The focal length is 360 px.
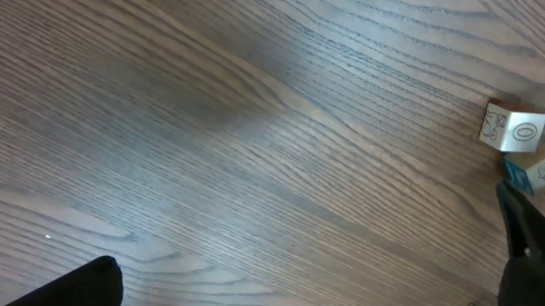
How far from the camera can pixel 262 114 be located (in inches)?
10.39

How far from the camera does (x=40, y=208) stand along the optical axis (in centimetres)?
28.1

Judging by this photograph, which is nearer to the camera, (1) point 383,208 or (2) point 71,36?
(2) point 71,36

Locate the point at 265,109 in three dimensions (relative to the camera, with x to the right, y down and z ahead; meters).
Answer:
(-0.004, -0.031, 0.263)

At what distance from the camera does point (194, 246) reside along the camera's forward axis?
0.301 m

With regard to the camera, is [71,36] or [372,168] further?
[372,168]

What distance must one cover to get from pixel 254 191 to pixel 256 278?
85 millimetres

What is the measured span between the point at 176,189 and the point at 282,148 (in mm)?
86

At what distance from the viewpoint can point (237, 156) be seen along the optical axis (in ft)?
0.901

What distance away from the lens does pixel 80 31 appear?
0.238 m

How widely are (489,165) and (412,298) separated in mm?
148

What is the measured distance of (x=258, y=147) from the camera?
27.3 cm

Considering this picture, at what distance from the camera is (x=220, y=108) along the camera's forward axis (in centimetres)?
26.1

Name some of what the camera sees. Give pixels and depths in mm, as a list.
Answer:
- oval block [523, 130]: 248 mm

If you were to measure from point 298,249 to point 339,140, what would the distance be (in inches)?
4.04

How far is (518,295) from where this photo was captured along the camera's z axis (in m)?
0.081

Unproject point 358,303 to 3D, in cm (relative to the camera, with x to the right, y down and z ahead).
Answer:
(8.2, 14.2, 33.7)

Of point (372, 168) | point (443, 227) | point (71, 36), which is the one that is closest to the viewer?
point (71, 36)
